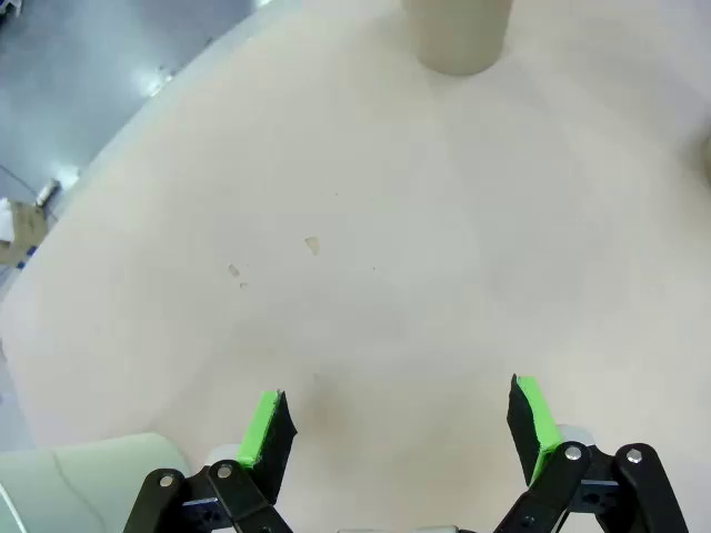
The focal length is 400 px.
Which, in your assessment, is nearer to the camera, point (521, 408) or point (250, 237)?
point (521, 408)

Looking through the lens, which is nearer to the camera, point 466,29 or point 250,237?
point 466,29

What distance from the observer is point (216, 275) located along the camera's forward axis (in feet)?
0.909

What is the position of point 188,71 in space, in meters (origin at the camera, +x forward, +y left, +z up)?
(1.477, 0.722, 0.871)

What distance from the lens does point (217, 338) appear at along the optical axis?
27.0cm

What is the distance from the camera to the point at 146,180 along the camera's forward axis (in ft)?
1.003

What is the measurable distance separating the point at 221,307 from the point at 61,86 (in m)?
2.477

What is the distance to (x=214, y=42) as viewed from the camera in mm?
1471

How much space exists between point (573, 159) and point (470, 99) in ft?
0.270

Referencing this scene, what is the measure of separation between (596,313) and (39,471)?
32.5 cm

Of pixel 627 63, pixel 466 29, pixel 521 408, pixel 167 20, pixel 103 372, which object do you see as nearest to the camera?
pixel 521 408

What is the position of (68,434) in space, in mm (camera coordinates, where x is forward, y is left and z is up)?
(292, 274, -153)

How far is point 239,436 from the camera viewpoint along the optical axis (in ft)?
0.844

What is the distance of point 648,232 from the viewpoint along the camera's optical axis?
217mm

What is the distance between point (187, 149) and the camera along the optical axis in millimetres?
300

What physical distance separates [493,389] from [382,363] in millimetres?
70

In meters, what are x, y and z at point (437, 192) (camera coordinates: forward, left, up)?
(0.252, -0.052, 0.052)

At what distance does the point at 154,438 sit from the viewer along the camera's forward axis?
261 mm

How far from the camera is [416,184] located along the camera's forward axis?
0.256m

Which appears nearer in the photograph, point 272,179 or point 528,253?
point 528,253

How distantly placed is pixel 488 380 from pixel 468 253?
79 mm

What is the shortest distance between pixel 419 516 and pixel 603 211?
0.231 m

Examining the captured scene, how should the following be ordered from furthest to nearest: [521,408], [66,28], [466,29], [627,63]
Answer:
[66,28] > [627,63] > [466,29] > [521,408]
